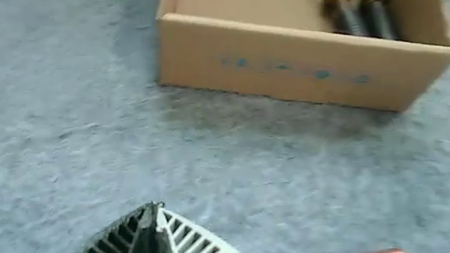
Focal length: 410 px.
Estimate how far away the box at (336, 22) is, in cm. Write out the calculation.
Actual span: about 15.4 cm
Edges: (157, 22), (448, 22)
Apparent span = 448 - 157 = 291 px
Distance = focal length * actual span / apparent span = 410 * 15.4 / 291 = 21.7 cm
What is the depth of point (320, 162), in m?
0.225
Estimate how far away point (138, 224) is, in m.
0.117
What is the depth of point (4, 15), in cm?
27.2
